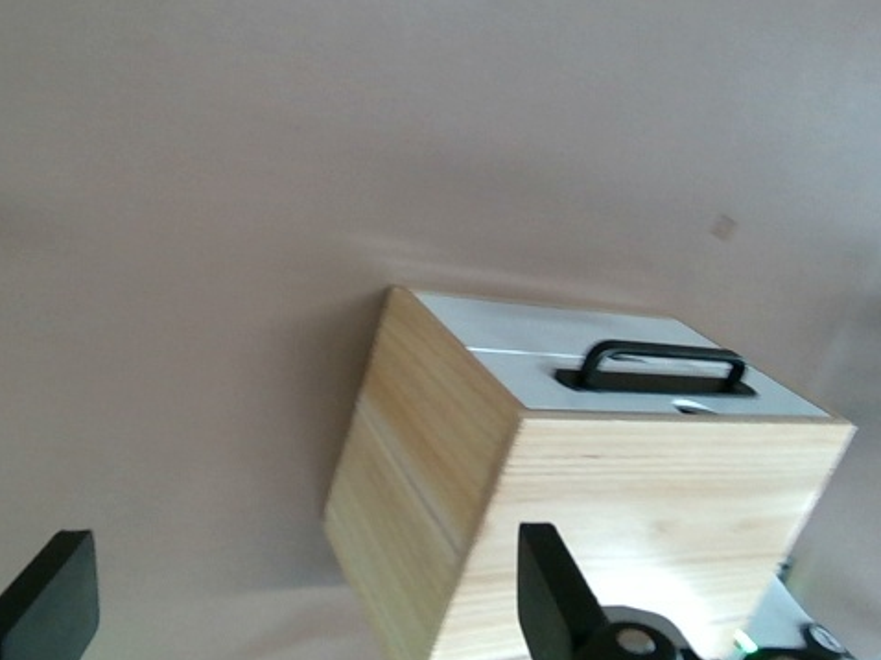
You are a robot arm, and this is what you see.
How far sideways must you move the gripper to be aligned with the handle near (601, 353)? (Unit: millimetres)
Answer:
right by 184 mm
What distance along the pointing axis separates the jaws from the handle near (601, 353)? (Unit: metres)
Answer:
around 0.342 m
